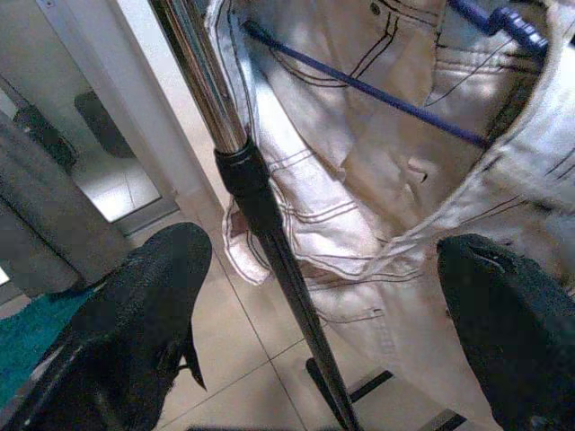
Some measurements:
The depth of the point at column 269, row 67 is 0.259 metres.
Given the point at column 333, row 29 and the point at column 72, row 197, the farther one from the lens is the point at column 72, row 197.
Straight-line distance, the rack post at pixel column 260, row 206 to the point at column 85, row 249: 0.940 metres.
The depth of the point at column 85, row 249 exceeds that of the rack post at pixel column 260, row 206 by 0.761 metres.
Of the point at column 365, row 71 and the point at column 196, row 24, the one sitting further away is the point at column 365, row 71.
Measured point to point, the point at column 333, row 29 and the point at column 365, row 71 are 0.031 metres apart.
